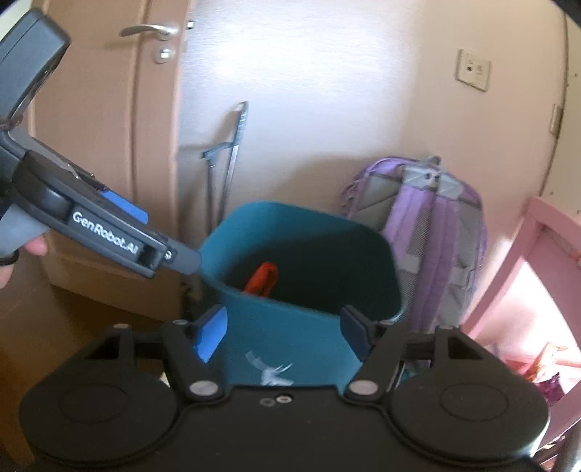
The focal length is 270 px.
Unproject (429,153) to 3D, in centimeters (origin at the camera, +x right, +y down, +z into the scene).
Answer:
(32.5, -22.0, 52.9)

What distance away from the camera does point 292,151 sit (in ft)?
2.071

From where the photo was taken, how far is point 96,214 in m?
0.090

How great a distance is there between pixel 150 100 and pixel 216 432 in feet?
2.370

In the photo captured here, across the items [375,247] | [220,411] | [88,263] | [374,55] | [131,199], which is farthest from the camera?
[88,263]

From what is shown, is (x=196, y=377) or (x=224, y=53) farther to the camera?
(x=224, y=53)

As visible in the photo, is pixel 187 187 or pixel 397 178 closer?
pixel 397 178

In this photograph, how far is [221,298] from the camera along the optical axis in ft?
0.766

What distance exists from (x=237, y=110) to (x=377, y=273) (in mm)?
534

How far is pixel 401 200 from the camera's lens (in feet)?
1.607

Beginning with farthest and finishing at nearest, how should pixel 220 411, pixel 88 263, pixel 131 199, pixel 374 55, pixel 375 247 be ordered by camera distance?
pixel 88 263 → pixel 131 199 → pixel 374 55 → pixel 375 247 → pixel 220 411

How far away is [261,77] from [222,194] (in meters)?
0.323

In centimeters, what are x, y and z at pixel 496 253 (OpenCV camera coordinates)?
(56.2, 1.3, 56.4)

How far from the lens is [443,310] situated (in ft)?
1.533

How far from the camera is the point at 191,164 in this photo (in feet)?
2.391

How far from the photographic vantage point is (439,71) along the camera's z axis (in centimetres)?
42.9

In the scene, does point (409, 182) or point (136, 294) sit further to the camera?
point (136, 294)

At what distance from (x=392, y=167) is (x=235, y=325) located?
1.493 ft

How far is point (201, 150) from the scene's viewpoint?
699mm

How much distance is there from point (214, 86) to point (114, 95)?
28.4cm

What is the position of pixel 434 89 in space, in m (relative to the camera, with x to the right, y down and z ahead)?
(0.325, -0.355, 0.455)

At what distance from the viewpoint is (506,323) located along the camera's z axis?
0.637 meters

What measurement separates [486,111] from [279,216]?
538 millimetres
